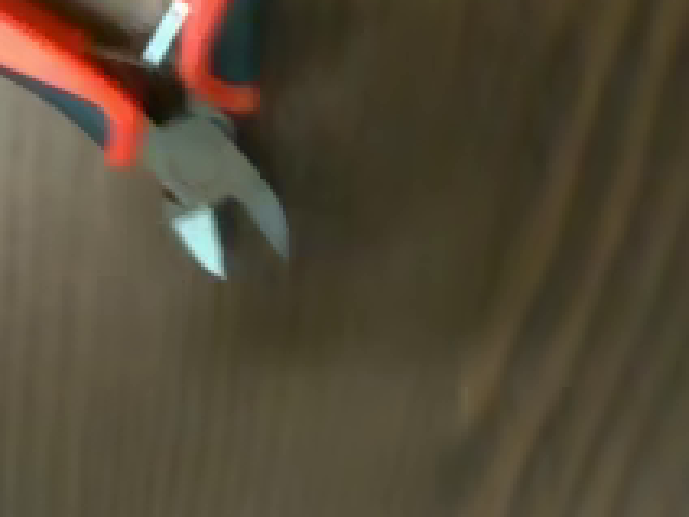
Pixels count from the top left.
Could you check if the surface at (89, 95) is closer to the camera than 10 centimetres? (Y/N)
N

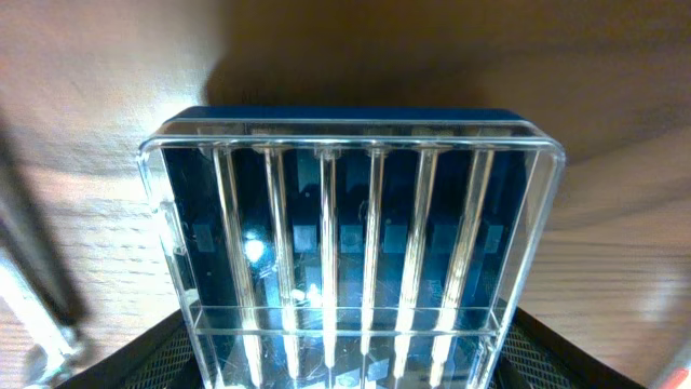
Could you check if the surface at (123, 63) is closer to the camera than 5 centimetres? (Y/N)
N

